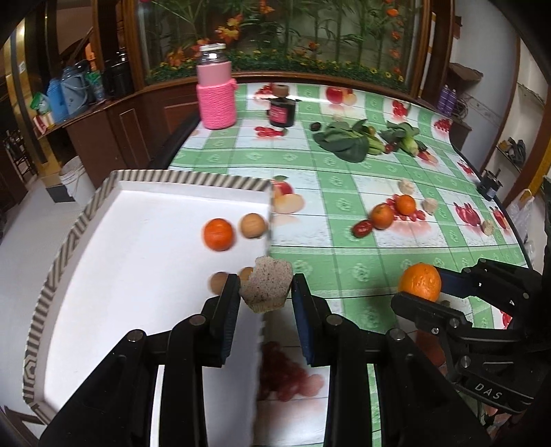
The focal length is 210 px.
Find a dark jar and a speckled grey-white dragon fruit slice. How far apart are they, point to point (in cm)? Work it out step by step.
Dark jar: at (282, 112), depth ≈ 39.6 cm
Speckled grey-white dragon fruit slice: at (267, 285), depth ≈ 11.2 cm
Offset across the image ≈ 27.1 cm
Depth offset = 39.6 - 11.2 = 28.4 cm
Distance = √(offset across the image² + depth offset²) = √(27.1² + 28.4²) = 39.3 cm
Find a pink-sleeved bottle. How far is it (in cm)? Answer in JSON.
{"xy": [216, 93], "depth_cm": 34.8}
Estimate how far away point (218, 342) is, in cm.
7.2
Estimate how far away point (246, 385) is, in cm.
13.3
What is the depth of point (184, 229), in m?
0.23
